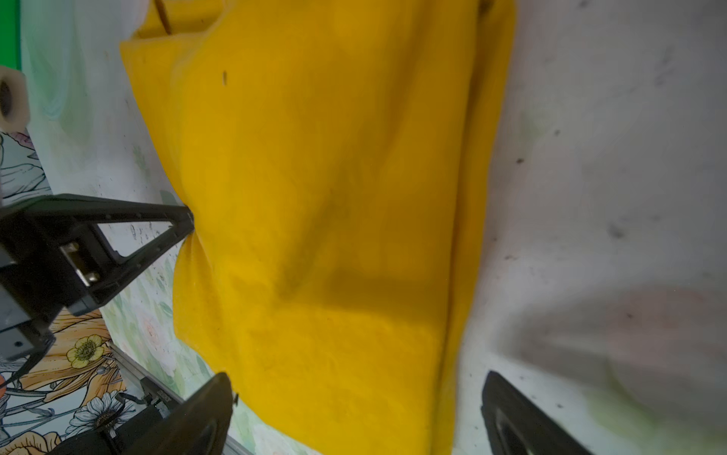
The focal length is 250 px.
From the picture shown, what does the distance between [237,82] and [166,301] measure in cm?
30.2

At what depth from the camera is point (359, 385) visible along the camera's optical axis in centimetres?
11.5

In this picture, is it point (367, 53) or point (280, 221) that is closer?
point (367, 53)

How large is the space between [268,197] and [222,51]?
0.172 ft

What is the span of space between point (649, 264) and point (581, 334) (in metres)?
0.029

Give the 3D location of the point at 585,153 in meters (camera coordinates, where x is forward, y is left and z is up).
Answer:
(0.075, -0.068, 0.024)

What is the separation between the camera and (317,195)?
9.5 cm

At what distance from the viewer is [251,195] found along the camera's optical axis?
10.7 centimetres

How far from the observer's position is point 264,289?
0.402ft

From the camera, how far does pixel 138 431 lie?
37.2 centimetres

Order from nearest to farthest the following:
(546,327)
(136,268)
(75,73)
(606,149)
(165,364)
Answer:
(606,149) → (546,327) → (136,268) → (75,73) → (165,364)

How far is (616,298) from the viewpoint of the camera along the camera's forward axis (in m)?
0.081

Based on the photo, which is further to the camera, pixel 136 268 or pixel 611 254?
pixel 136 268

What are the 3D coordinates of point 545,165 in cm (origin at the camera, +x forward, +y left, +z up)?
(8.1, -6.0, 2.3)

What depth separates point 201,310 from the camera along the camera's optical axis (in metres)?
0.189

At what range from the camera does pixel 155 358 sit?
1.322ft

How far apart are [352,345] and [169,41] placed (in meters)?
0.175

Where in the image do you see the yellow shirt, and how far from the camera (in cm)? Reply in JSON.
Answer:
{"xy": [314, 197], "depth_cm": 9.6}
